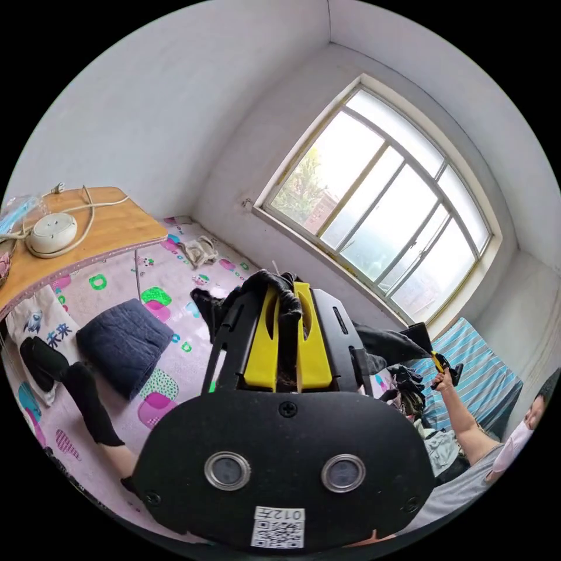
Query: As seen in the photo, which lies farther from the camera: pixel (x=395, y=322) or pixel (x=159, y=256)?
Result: Pixel (x=395, y=322) is further.
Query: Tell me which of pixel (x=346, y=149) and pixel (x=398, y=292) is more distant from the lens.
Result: Pixel (x=398, y=292), it's more distant.
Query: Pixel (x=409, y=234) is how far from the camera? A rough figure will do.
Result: Estimated at 100 centimetres.
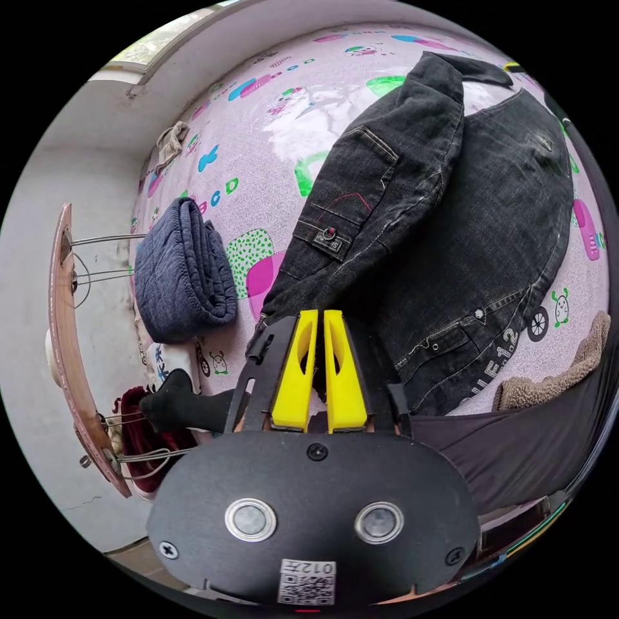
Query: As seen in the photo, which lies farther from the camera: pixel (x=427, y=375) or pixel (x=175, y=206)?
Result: Pixel (x=175, y=206) is further.
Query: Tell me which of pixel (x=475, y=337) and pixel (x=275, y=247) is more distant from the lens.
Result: Pixel (x=275, y=247), it's more distant.
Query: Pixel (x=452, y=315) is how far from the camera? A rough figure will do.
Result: Estimated at 16 centimetres.
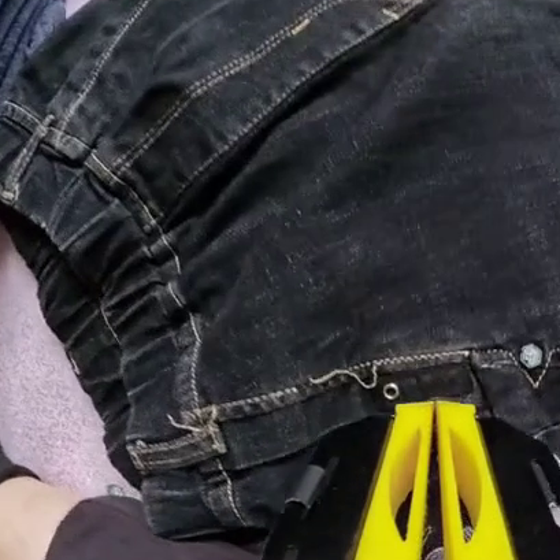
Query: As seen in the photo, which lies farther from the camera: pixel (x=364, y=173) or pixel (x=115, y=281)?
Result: Pixel (x=115, y=281) is further.
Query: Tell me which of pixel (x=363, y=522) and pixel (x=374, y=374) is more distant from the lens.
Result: Pixel (x=374, y=374), it's more distant.
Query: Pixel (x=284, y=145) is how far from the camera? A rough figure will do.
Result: Estimated at 18 centimetres.
